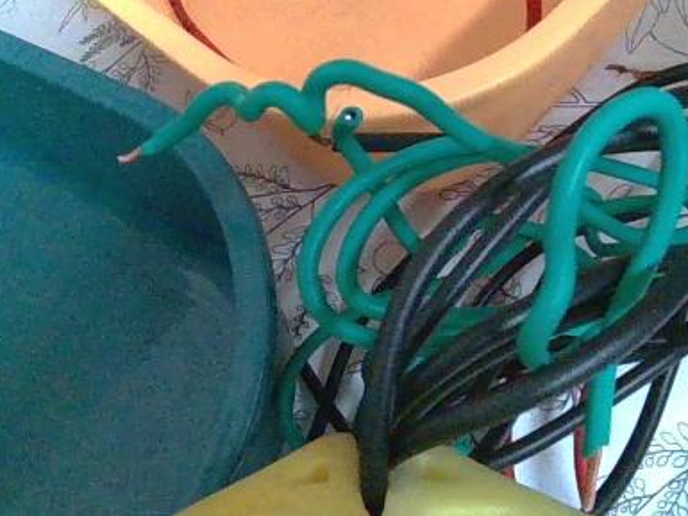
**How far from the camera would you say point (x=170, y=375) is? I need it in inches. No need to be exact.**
Its depth is about 7in.

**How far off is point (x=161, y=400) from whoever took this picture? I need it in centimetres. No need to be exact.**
Approximately 17cm.

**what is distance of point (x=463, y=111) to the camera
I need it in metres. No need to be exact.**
The camera is 0.12m from point (x=463, y=111).

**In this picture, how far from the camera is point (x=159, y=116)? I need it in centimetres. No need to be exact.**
Around 12cm.

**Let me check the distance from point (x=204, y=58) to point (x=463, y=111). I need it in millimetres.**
About 47mm, straight-line.

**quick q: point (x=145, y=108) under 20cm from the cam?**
Yes.

